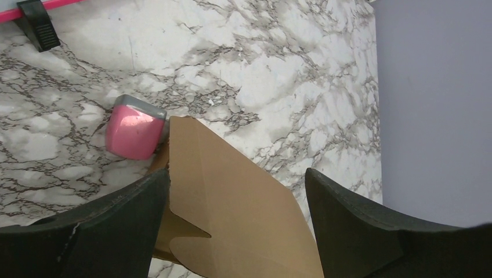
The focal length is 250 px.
[request] What's the depth to the pink eraser at 137,120?
A: 9.9 cm B: 22.1 cm C: 14.8 cm D: 6.6 cm
[reply] B
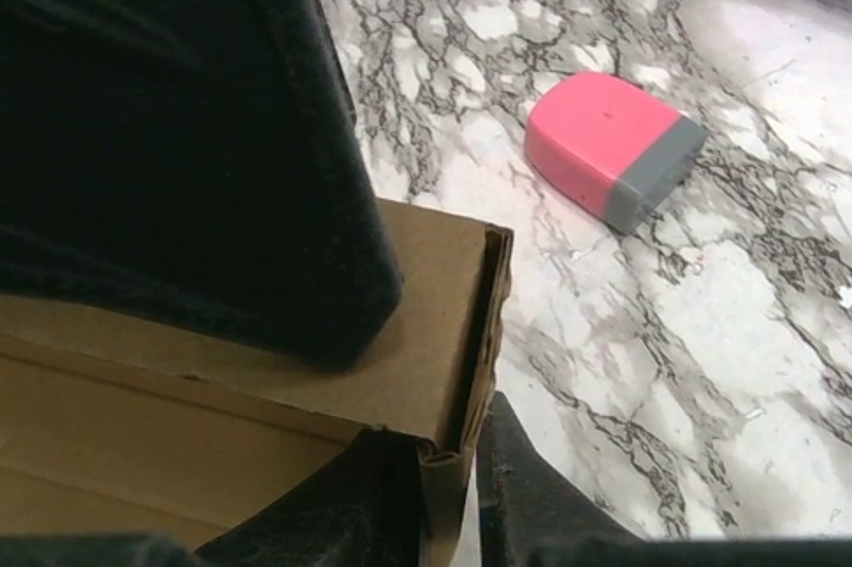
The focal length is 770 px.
[request] What's the depth to the pink eraser at 613,146?
A: 51.3 cm B: 24.8 cm
[reply] B
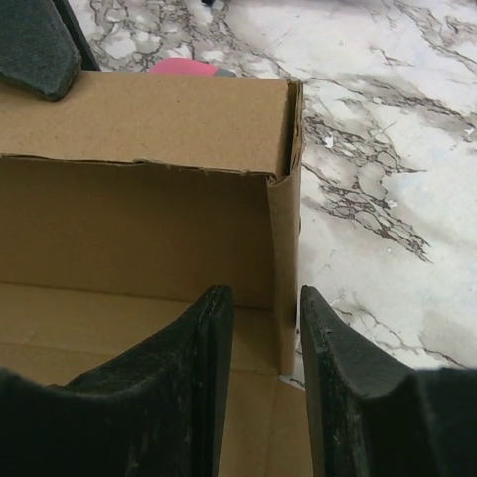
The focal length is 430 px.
[request] What's the depth to the cardboard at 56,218?
A: 62.8 cm B: 7.1 cm C: 14.7 cm D: 30.4 cm
[reply] C
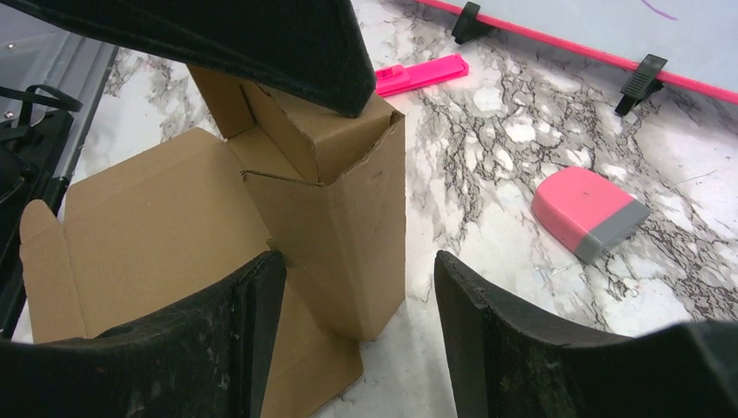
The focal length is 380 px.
[request] What's the depth to the pink eraser at 587,212?
A: 20.9 cm B: 35.3 cm
[reply] A
